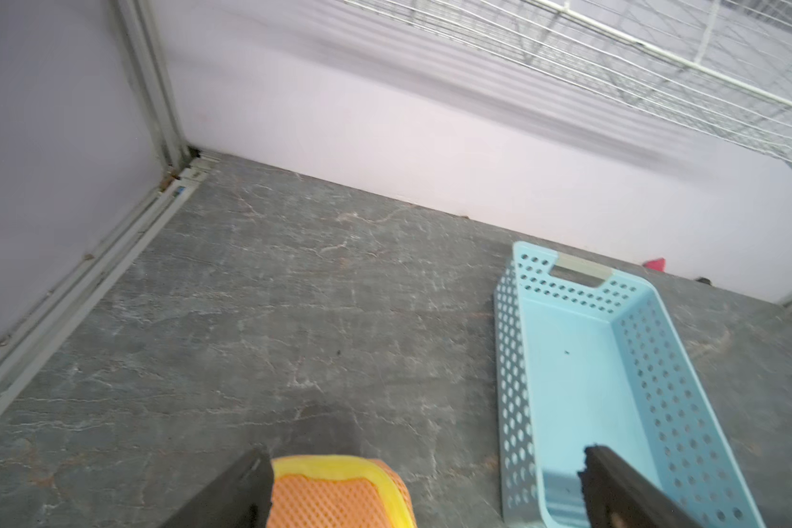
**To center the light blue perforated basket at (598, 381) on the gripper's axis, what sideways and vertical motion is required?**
right by 23 centimeters, then down by 21 centimeters

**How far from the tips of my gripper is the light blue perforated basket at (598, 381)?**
40 centimeters

